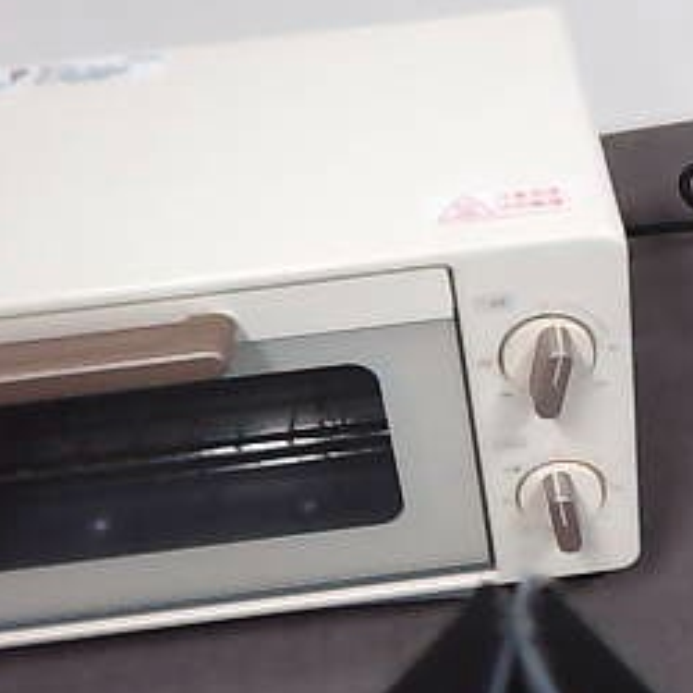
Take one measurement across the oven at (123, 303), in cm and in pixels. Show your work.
Actual size: about 26.3 cm
Opposite edges: (95, 58), (160, 622)
Size in pixels = sqrt((160 - 95)^2 + (622 - 58)^2) = 568 px
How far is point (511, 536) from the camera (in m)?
0.531
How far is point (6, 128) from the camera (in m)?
0.546
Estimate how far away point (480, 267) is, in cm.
44.7
